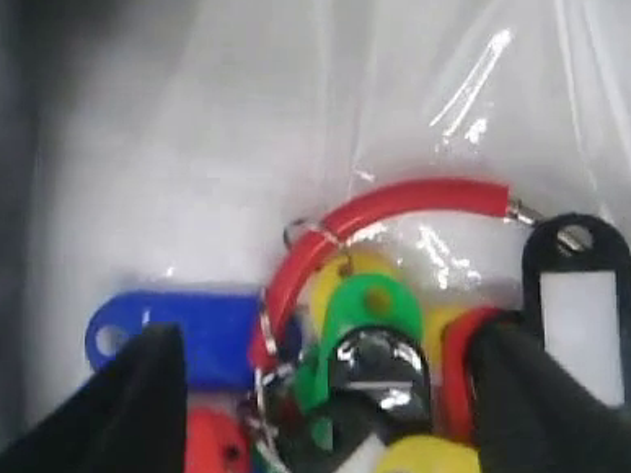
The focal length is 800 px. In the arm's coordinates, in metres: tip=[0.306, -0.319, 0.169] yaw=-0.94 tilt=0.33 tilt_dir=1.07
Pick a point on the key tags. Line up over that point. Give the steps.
Key tags: pixel (374, 336)
Spot straight below the gripper: (361, 307)
Gap right in the image ≈ 0.003 m
Gap up in the image ≈ -0.005 m
Image right, in the arm's axes = (cos(yaw), sin(yaw)) = (cos(-0.94), sin(-0.94)) = (0.590, -0.808)
Image up, in the arm's axes = (-sin(yaw), cos(yaw)) = (0.808, 0.590)
Move = gap right × image right + gap up × image up = 0.003 × (0.590, -0.808) + (-0.005) × (0.808, 0.590) = (-0.002, -0.005) m
New position = tip + move = (0.306, -0.319) + (-0.002, -0.005) = (0.304, -0.324) m
Distance to move = √((-0.002)² + (-0.005)²) = 0.005 m
Lined up to begin with (within 0.02 m)? 0.005 < 0.02, so yes
